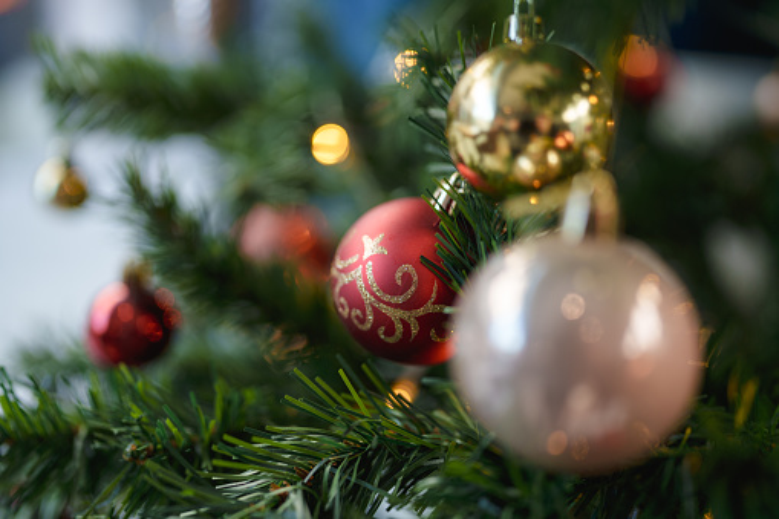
<question>To grasp the small gold bauble at (528, 118), what opening width is needed (inches)?</question>
<answer>~2.0 in.</answer>
<question>From where this photo was taken, how far away is the small gold bauble at (528, 118) (inches)?</question>
<answer>~9.6 in.</answer>
<question>For the log: distance between the ornament hook at (591, 207) and the small gold bauble at (528, 118) (inches)?</question>
<answer>~1.4 in.</answer>
<question>Width of the hanging ornament at (579, 343) please. In inches, please.</question>
<answer>~2.4 in.</answer>
<question>how long the red ornament at (394, 283) is (inches)?</question>
<answer>~2.2 in.</answer>
